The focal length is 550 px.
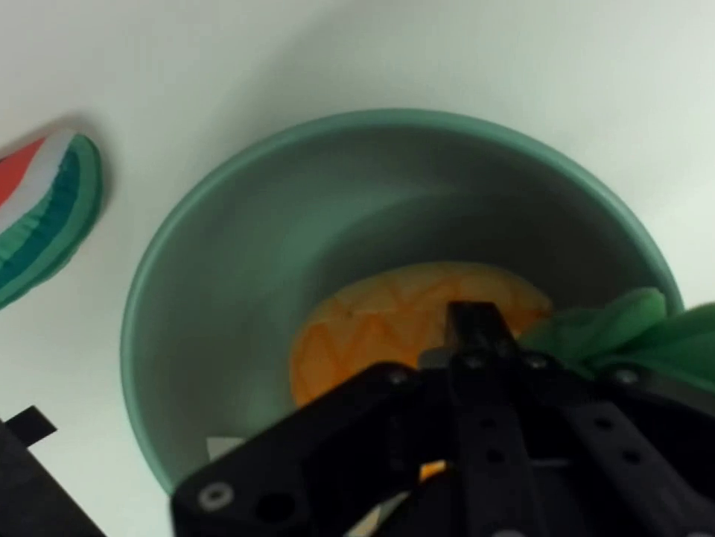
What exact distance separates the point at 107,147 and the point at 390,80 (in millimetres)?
123

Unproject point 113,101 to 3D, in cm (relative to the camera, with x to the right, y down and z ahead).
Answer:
(-10.0, -6.9, 22.8)

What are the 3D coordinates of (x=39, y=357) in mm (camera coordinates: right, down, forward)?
(-156, 44, 272)

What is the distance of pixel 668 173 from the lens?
216mm

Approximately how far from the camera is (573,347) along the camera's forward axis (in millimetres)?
147

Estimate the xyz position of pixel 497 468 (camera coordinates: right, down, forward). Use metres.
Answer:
(0.022, 0.032, 0.086)

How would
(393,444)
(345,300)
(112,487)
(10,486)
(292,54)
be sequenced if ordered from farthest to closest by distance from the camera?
(10,486), (112,487), (292,54), (345,300), (393,444)

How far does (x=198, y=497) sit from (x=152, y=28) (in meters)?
0.193

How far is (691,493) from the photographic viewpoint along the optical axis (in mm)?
77

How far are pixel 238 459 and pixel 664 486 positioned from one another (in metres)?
0.067

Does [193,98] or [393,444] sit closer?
[393,444]

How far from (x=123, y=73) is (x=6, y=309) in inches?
5.10

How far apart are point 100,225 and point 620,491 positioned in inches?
9.14

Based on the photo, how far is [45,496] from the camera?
136.0 cm

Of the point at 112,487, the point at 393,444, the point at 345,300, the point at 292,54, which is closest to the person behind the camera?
the point at 393,444

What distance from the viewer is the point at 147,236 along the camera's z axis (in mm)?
246

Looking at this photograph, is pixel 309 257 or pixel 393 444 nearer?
pixel 393 444

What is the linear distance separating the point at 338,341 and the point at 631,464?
112mm

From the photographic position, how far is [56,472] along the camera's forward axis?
29.6 cm

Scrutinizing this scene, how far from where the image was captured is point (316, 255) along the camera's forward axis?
0.752 ft

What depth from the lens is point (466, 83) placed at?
8.35 inches

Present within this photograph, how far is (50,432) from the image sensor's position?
0.942ft
